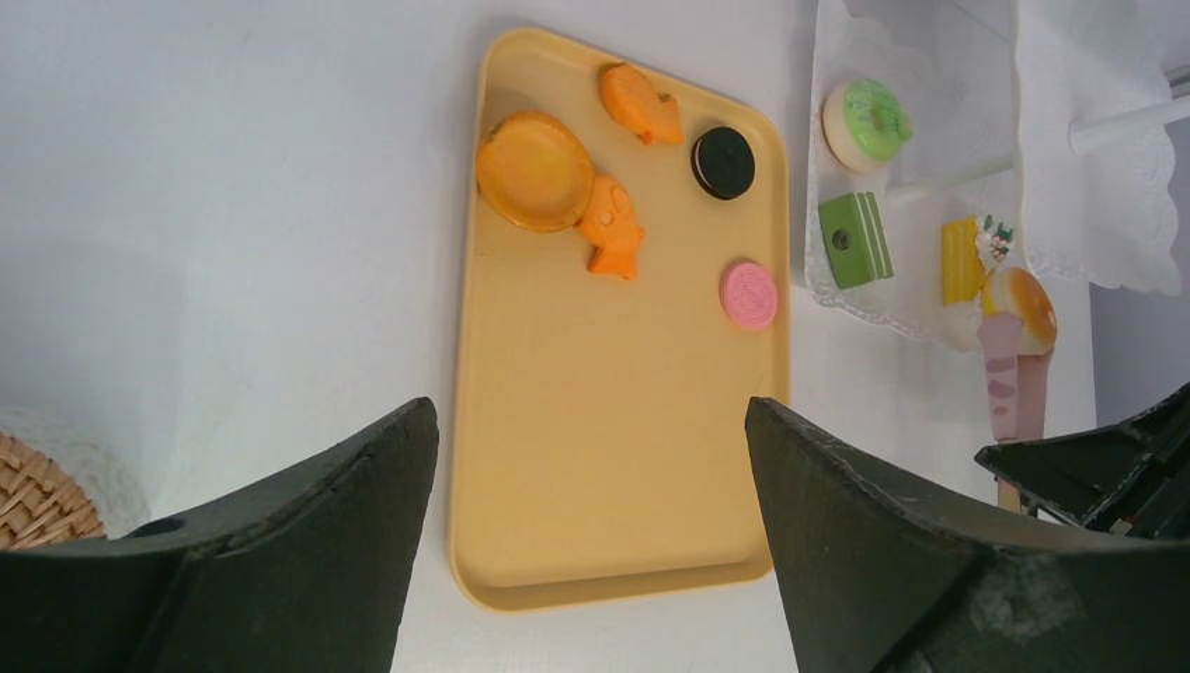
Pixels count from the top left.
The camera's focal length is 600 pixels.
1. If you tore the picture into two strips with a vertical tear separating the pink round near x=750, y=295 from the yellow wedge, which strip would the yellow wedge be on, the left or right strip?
Right.
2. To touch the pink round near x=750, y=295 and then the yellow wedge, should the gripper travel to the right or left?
Right.
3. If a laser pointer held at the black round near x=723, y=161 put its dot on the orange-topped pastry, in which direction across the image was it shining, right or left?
Right.
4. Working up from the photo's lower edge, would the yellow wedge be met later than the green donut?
No.
